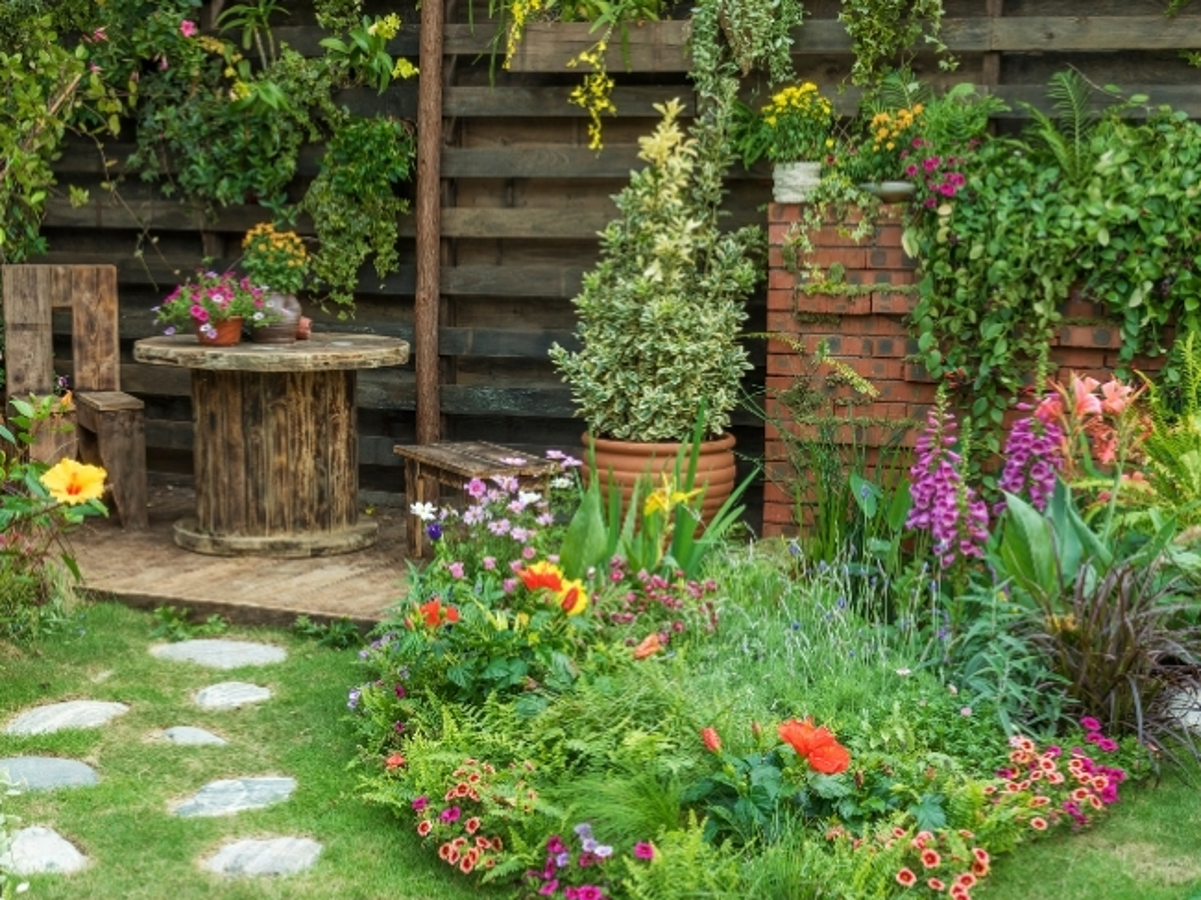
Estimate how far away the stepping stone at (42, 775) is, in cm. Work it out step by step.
Opposite edges: (4, 774), (95, 771)
Real span ≈ 24.8 cm
Span in the image = √((95 - 4)² + (774 - 771)²) = 91 px
Focal length ≈ 1670 px
Depth = focal length × real span / span in the image = 1670 × 24.8 / 91 = 455.1 cm
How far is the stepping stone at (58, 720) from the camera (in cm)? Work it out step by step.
Opposite edges: (7, 723), (128, 709)
Real span ≈ 36.2 cm
Span in the image = √((128 - 7)² + (723 - 709)²) = 122 px
Depth = focal length × real span / span in the image = 1670 × 36.2 / 122 = 495.5 cm
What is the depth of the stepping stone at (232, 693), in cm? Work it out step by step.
Opposite edges: (194, 700), (269, 688)
Real span ≈ 23.7 cm
Span in the image = √((269 - 194)² + (700 - 688)²) = 76 px
Depth = focal length × real span / span in the image = 1670 × 23.7 / 76 = 520.8 cm
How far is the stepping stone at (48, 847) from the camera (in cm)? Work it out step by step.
Opposite edges: (9, 861), (87, 859)
Real span ≈ 18.7 cm
Span in the image = √((87 - 9)² + (861 - 859)²) = 78 px
Depth = focal length × real span / span in the image = 1670 × 18.7 / 78 = 400.4 cm
